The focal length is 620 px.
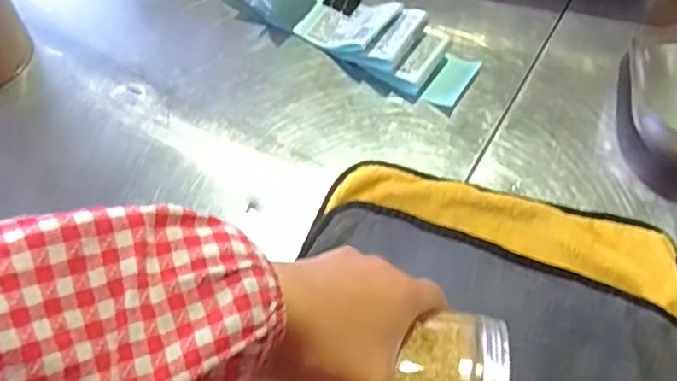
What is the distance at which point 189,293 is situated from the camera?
0.850 ft

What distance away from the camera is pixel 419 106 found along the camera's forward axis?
552 mm

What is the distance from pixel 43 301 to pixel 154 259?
0.04m

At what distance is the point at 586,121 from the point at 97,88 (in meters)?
0.43

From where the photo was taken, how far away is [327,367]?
298 millimetres

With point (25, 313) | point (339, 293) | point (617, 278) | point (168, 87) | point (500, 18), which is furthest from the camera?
point (500, 18)

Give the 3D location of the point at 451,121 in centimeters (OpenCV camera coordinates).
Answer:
(10.0, -6.0, 54.4)

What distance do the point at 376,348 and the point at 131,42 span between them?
429mm

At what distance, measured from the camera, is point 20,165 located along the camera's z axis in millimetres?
533

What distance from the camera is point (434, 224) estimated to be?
0.48m

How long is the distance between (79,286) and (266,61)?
0.37 m

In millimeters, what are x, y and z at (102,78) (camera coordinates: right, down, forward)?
(-212, -101, 569)

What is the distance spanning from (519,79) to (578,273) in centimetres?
19.8

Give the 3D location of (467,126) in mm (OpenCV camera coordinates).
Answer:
(113, -56, 542)

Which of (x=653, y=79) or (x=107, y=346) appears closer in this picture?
(x=107, y=346)

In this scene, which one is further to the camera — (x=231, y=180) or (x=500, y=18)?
(x=500, y=18)

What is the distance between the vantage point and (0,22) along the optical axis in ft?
1.75

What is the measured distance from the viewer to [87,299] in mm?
249

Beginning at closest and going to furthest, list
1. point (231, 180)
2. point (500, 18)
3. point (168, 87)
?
1. point (231, 180)
2. point (168, 87)
3. point (500, 18)

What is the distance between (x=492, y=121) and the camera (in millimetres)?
544

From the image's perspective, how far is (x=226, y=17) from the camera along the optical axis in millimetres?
617

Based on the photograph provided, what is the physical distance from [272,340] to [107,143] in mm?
319
